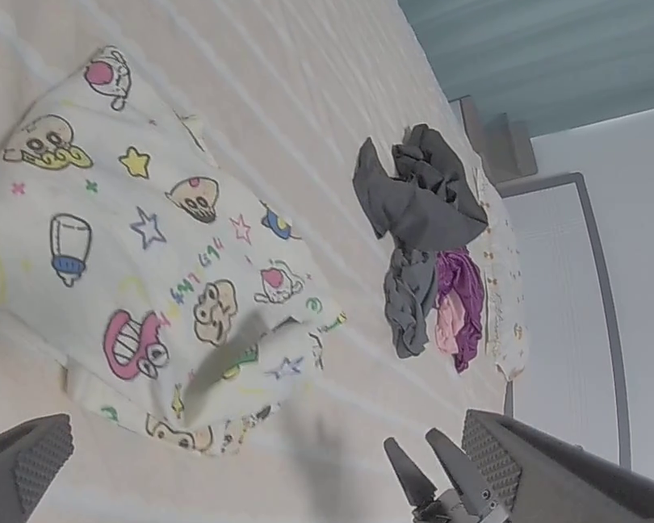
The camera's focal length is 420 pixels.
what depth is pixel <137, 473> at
247 millimeters.
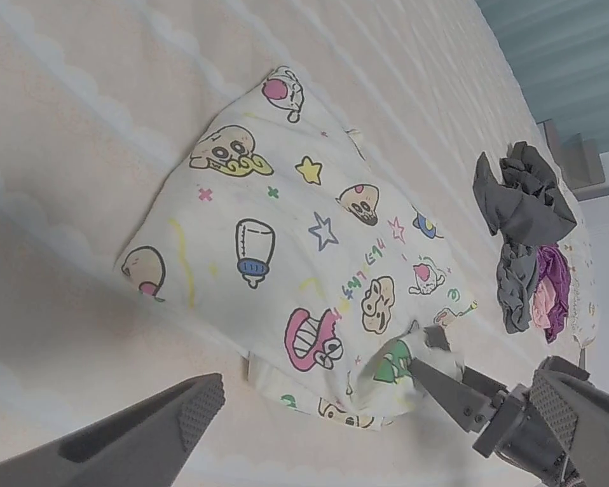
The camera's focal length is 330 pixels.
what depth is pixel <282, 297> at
195 millimeters.
